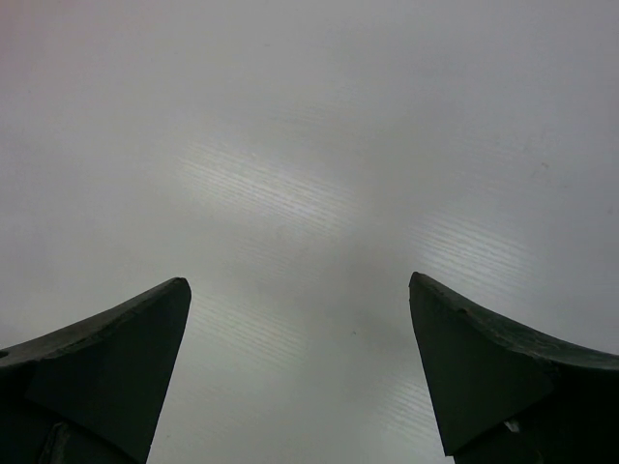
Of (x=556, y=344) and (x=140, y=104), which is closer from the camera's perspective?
(x=556, y=344)

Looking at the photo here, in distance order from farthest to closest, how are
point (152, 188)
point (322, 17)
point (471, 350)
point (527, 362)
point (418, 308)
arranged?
point (152, 188) > point (322, 17) > point (418, 308) > point (471, 350) > point (527, 362)

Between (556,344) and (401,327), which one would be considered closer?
(556,344)

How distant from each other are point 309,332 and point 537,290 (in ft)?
0.59

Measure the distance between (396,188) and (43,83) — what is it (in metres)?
0.40

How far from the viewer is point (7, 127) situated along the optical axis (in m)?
0.43

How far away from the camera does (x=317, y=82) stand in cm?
33.8

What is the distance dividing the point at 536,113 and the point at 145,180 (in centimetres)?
35.1

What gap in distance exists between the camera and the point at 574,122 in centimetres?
28.4

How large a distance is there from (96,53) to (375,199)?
337 millimetres

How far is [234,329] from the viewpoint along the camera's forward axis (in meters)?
0.34

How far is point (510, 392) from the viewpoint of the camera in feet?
0.24

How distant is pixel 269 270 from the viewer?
1.112ft

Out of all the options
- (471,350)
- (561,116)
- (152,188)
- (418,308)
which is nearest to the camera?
(471,350)

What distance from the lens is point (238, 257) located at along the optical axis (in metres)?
0.35

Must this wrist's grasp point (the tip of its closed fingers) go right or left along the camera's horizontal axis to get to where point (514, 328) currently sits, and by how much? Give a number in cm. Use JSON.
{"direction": "right", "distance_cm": 5.4}

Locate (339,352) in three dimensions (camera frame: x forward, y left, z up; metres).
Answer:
(0.318, -0.024, -0.098)

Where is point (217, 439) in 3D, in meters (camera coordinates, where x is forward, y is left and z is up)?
(0.343, 0.085, -0.185)

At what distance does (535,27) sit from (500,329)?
305 millimetres

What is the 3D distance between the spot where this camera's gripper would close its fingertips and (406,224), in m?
0.18

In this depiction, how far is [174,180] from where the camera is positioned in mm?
369

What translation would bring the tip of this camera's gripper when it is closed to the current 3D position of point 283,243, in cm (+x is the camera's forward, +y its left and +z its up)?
(18.8, 1.9, 1.2)

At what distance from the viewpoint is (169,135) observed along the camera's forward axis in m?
0.37

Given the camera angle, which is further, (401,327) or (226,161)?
(226,161)

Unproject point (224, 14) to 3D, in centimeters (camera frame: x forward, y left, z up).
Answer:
(36.5, 8.4, 21.2)

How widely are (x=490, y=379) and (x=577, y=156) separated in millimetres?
271

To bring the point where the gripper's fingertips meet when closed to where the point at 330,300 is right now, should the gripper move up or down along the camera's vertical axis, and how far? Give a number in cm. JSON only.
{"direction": "down", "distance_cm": 3.6}
